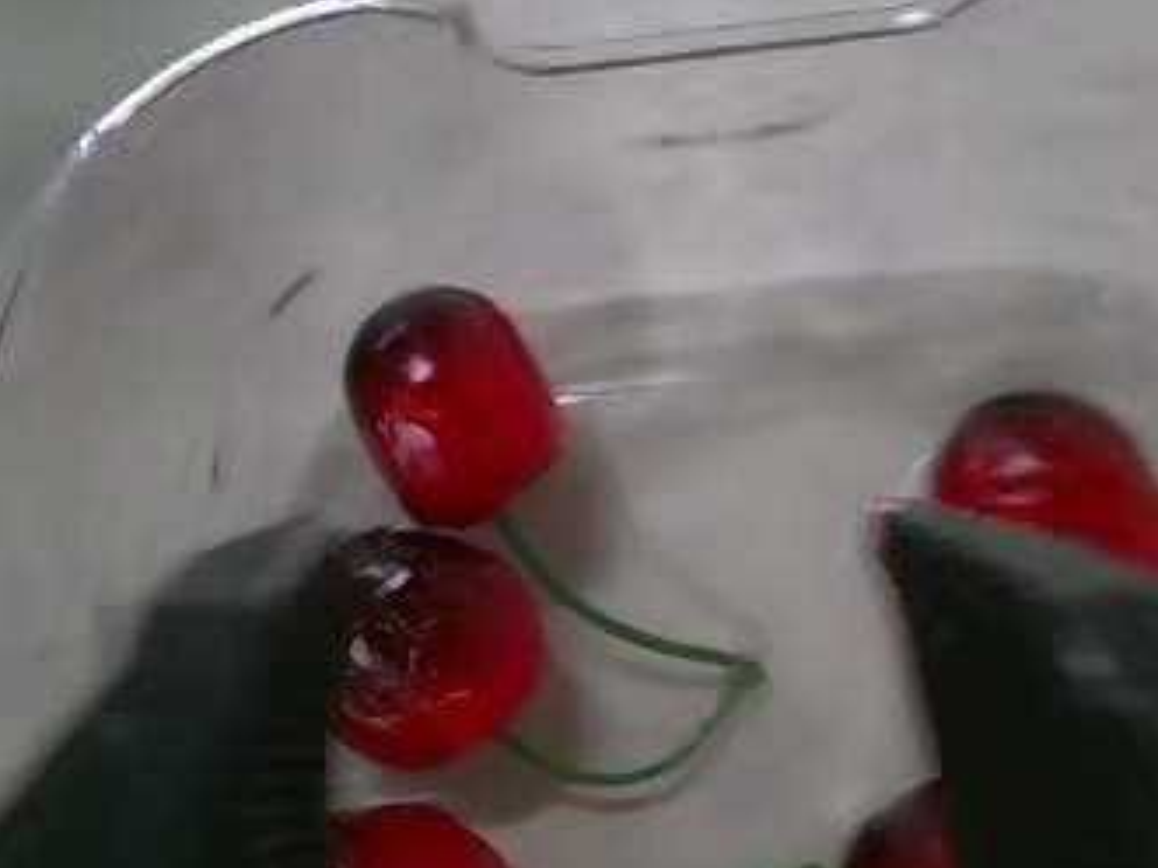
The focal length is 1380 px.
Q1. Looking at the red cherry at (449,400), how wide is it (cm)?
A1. around 2.4 centimetres

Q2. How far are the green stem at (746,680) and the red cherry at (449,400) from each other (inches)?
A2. around 2.3 inches

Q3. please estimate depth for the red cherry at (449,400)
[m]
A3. around 0.176 metres

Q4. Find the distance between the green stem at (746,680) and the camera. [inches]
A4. around 7.5 inches

